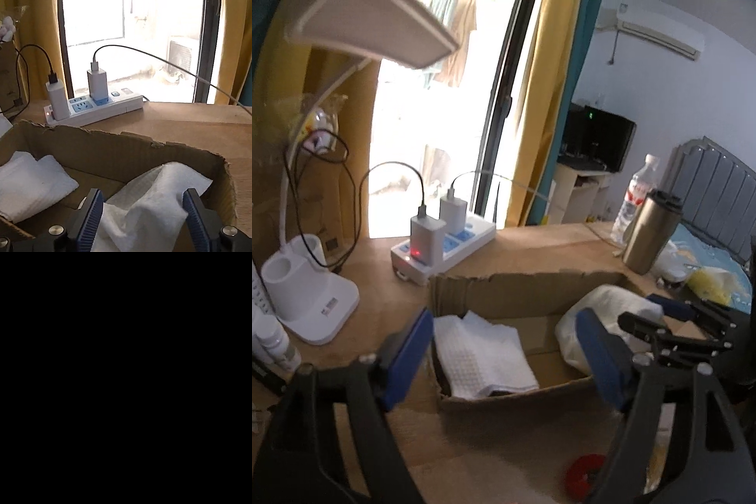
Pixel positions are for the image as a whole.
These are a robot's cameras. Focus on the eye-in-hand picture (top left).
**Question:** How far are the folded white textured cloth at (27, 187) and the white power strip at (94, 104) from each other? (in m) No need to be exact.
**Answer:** Around 0.21 m

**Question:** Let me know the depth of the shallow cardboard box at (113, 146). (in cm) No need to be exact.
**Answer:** Around 21 cm

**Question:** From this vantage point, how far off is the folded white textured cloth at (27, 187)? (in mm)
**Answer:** Around 186 mm

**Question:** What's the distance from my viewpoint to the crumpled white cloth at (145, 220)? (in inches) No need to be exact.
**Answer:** Around 4 in

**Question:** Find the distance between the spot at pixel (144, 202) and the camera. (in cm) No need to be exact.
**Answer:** Around 11 cm

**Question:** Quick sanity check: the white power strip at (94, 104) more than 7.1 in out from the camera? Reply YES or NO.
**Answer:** YES

